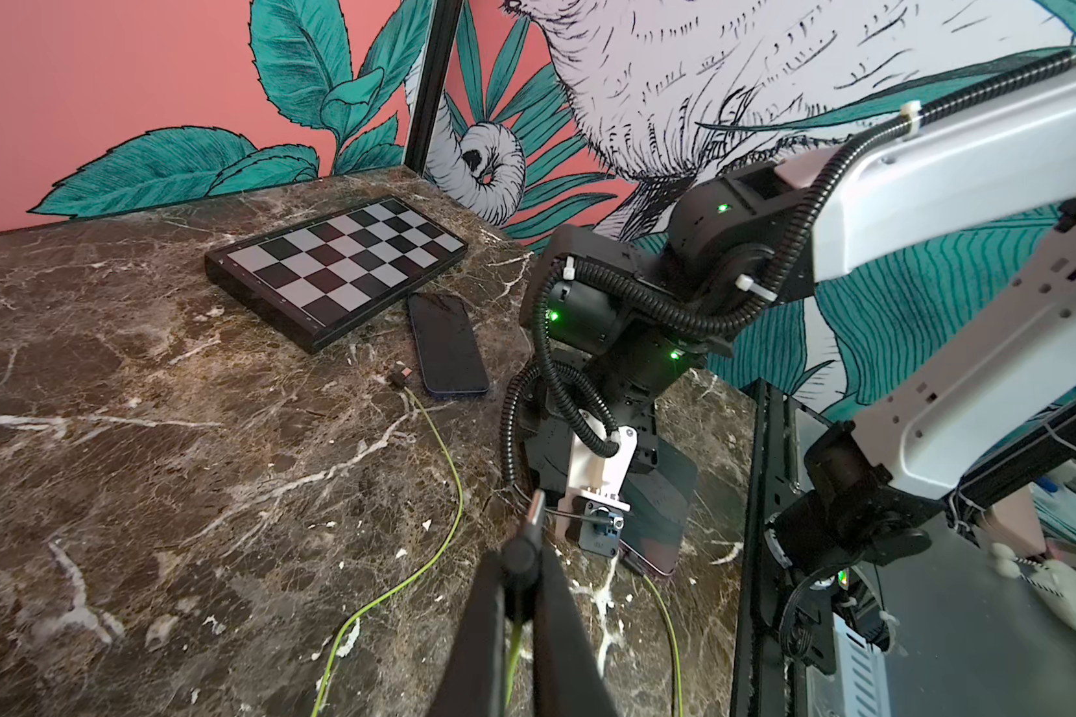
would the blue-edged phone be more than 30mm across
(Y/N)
Y
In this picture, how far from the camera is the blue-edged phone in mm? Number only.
491
